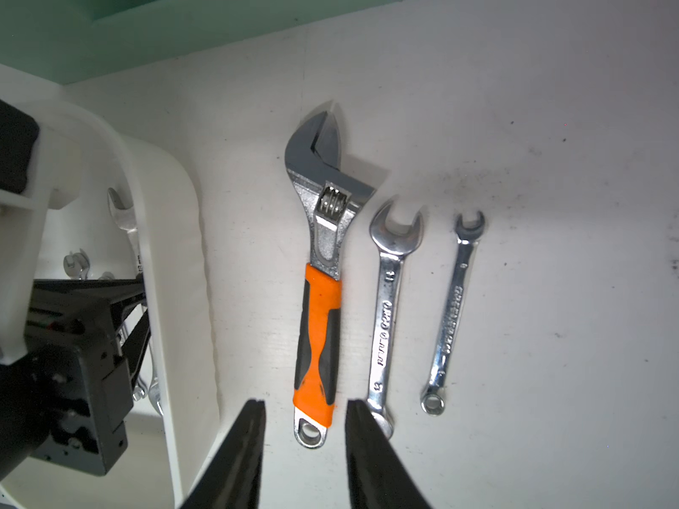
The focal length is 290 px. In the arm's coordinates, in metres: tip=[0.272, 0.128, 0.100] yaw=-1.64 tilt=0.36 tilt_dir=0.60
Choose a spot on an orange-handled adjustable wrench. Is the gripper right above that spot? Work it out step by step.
Orange-handled adjustable wrench: at (320, 317)
Going straight down, the gripper lands at: (330, 317)
Gap right in the image ≈ -0.006 m
Gap up in the image ≈ 0.000 m
Image right, in the arm's axes = (cos(yaw), sin(yaw)) = (cos(-1.64), sin(-1.64)) = (-0.069, -0.998)
Image up, in the arm's axes = (-sin(yaw), cos(yaw)) = (0.998, -0.069)
Move = gap right × image right + gap up × image up = -0.006 × (-0.069, -0.998) + 0.000 × (0.998, -0.069) = (0.000, 0.006) m
Target = tip + move = (0.272, 0.128) + (0.000, 0.006) = (0.272, 0.134) m
Length of the move = √(0.000² + 0.006²) = 0.006 m
Lined up (within 0.02 m)? 0.006 < 0.02, so yes
